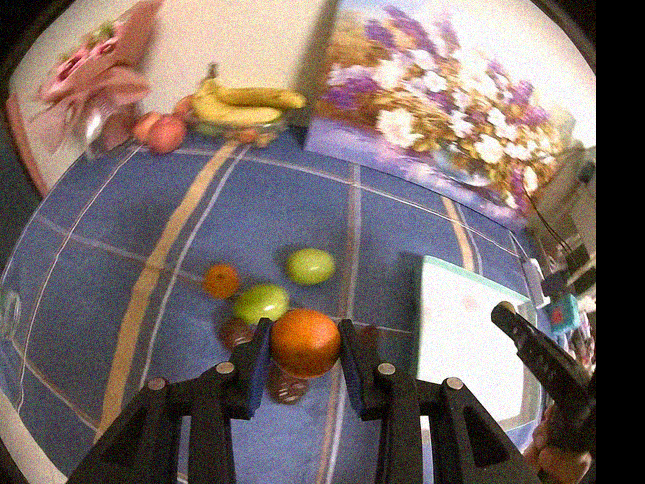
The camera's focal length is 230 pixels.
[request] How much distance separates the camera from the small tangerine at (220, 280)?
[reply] 21.2 cm
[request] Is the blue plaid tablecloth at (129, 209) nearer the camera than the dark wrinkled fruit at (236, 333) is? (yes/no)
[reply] no
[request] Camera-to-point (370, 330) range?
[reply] 21.4 cm
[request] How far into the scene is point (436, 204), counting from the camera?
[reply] 38.1 cm
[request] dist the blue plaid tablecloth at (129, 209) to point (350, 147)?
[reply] 37.8 cm
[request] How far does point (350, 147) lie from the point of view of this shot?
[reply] 38.5 cm
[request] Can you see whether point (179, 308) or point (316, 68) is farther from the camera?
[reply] point (316, 68)
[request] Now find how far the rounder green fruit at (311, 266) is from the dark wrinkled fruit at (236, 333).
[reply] 9.8 cm
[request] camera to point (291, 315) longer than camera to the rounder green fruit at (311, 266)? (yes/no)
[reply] no
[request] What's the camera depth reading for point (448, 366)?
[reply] 20.8 cm
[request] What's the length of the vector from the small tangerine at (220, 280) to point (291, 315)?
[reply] 13.0 cm
